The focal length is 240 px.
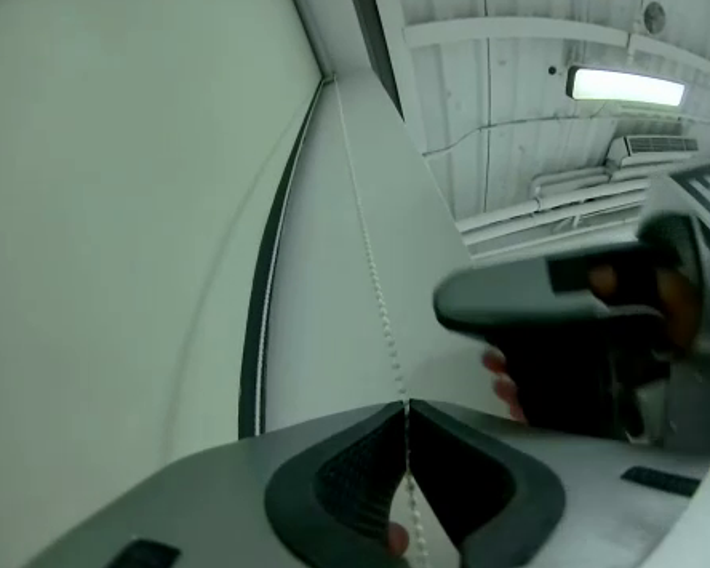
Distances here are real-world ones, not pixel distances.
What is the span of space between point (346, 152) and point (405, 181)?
171 mm

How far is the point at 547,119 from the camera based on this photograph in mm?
1170

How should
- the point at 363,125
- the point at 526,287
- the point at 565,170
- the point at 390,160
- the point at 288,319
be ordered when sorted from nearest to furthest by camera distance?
the point at 526,287, the point at 288,319, the point at 390,160, the point at 363,125, the point at 565,170

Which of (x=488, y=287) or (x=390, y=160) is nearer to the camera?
(x=488, y=287)

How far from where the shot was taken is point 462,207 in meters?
1.936

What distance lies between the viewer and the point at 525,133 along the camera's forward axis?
1296 millimetres

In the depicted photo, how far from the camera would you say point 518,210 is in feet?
4.827

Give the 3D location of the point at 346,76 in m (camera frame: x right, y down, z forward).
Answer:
(-0.072, -0.820, 0.798)

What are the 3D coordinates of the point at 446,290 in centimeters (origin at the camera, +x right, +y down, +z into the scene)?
(4.7, 0.3, 11.7)

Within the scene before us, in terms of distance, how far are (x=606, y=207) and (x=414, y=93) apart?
1.824 m

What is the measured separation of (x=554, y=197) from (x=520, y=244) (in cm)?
51.7

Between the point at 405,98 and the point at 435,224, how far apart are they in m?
1.212

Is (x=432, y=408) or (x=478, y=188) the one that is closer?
(x=432, y=408)

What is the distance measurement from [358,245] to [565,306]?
0.815ft

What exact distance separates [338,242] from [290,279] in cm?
7.7

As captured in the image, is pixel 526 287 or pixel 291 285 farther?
pixel 291 285

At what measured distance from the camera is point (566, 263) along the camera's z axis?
0.245 feet

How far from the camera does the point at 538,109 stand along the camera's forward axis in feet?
3.706

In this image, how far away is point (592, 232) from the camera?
1534 millimetres

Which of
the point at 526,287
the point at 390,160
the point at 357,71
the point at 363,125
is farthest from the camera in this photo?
the point at 357,71

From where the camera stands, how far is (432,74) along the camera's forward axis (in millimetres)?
1057

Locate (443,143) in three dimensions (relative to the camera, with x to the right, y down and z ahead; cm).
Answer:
(56.7, -97.1, 142.6)

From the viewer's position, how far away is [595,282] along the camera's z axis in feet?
0.217
